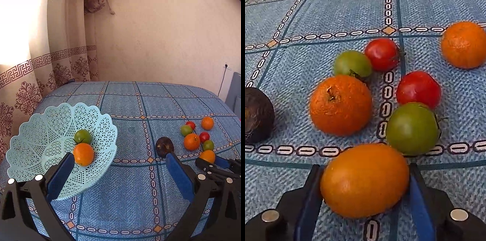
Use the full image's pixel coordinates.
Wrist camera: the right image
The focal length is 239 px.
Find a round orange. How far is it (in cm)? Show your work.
Position in the image: (340, 104)
Edge pixels: (308, 105), (371, 105)
Apparent span = 371 - 308 = 63 px
Actual span ~ 3.8 cm
Distance from the camera = focal length * actual span / apparent span = 239 * 3.8 / 63 = 14.4 cm
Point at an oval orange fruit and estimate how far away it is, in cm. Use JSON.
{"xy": [365, 180], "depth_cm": 10.0}
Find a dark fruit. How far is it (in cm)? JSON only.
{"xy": [248, 115], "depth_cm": 14.7}
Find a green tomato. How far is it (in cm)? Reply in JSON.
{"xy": [412, 128], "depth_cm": 12.1}
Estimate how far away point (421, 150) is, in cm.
12.4
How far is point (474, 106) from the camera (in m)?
0.147
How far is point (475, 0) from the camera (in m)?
0.236
